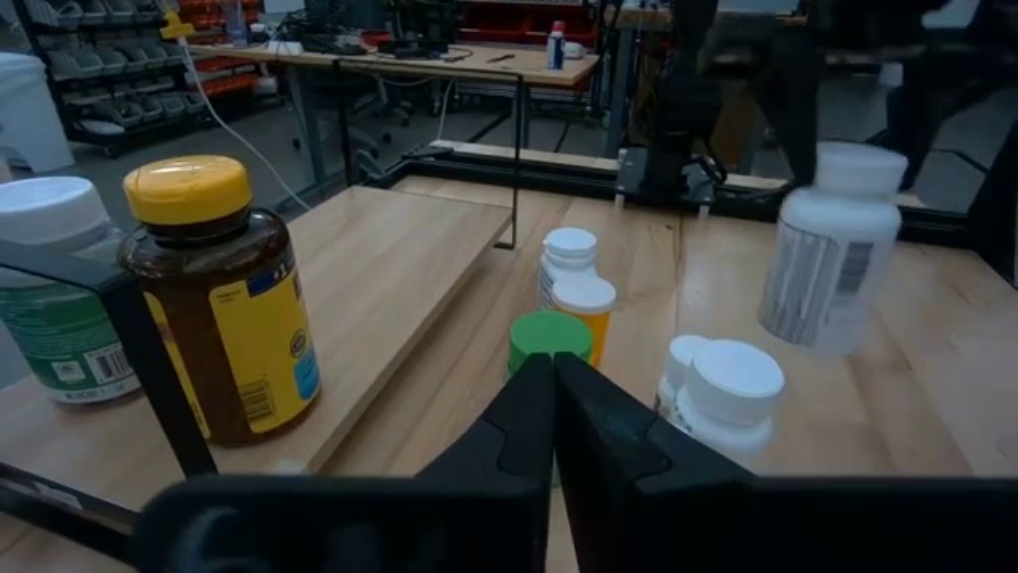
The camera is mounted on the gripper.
Return the name of the smaller real object: the white cap seen at (734,376) or the small white bottle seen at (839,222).
the white cap
With the white cap seen at (734,376) as the fixed target, is the small white bottle moved down or up in the image?
down
